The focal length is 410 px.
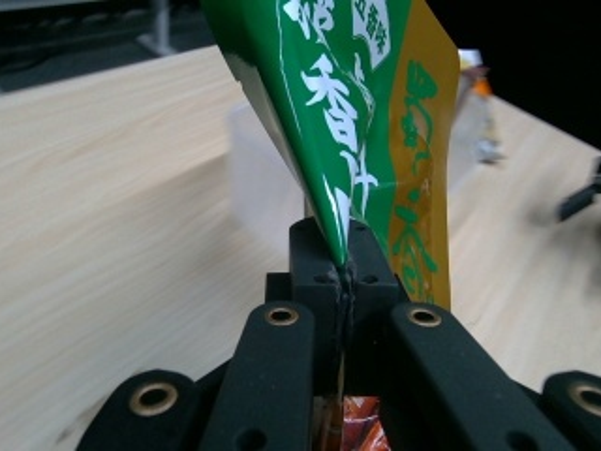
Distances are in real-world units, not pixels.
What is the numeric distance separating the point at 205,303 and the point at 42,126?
238 mm

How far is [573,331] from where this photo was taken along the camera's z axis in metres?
0.34

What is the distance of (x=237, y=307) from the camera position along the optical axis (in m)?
0.28

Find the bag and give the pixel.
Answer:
(363,123)

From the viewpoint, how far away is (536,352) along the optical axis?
314 mm

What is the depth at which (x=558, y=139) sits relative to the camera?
583 millimetres

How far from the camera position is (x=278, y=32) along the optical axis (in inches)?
3.24

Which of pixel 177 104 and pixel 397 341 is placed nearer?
pixel 397 341

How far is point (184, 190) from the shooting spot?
1.142ft

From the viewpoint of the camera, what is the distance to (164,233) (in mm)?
312

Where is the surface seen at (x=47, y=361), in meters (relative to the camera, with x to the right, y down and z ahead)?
(-0.145, 0.078, 0.229)

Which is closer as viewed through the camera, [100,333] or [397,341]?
[397,341]

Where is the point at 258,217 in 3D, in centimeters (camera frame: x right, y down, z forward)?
(-3.3, -0.7, 32.1)

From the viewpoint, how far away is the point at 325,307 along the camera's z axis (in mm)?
79

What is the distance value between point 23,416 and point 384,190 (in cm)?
21.6

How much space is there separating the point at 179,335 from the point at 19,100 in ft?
0.98

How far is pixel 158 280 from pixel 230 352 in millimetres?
73

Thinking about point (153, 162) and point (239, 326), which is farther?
point (153, 162)
